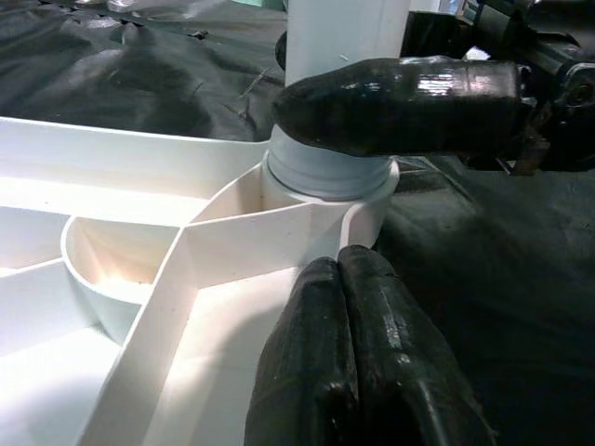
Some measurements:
Operator: Straight-line distance, the surface at (233, 283) to the surface at (449, 138)?
[A] 10 cm [B] 5 cm
Robot: [A] 10 cm
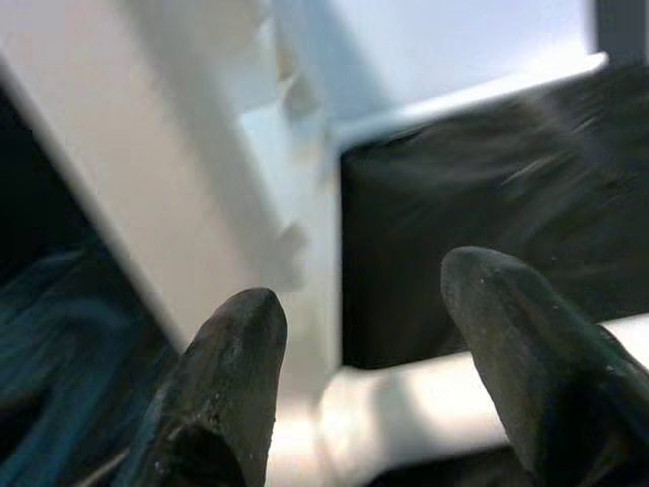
Operator: Straight-line distance, the surface at (470, 306) to the surface at (563, 339)? Round it.
Robot: 2 cm.
